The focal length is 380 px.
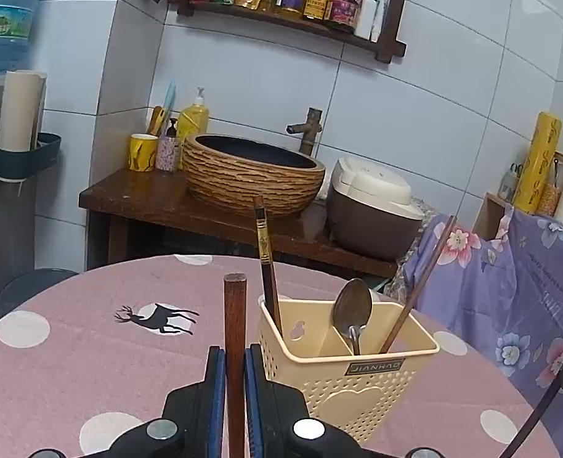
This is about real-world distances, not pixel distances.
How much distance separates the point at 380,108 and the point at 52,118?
3.307 ft

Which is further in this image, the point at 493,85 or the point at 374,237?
the point at 493,85

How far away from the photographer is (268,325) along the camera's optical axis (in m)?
0.257

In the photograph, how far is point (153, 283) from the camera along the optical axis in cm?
53.8

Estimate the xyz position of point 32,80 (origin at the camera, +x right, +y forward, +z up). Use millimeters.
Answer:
(-471, 580, 305)

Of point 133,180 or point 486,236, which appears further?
point 486,236

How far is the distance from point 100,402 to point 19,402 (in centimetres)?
8.4

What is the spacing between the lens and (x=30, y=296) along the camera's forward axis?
0.778 meters

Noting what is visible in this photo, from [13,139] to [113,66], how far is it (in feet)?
1.084

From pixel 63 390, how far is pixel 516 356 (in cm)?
108.5

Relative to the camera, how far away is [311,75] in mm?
1173

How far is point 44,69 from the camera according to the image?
754 mm

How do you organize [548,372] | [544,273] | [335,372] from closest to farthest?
[335,372], [548,372], [544,273]

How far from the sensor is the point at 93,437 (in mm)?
269

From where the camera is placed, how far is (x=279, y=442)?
0.072 meters

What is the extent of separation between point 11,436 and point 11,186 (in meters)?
0.623

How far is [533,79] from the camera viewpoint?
3.814 feet

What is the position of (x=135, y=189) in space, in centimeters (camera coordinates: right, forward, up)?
(-37.0, 91.5, 10.6)

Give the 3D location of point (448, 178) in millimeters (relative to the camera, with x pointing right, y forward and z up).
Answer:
(622, 1305, 194)

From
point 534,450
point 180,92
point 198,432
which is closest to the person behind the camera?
point 198,432

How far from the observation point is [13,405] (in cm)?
26.0

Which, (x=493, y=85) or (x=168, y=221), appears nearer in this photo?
(x=168, y=221)

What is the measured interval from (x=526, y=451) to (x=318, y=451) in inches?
20.46
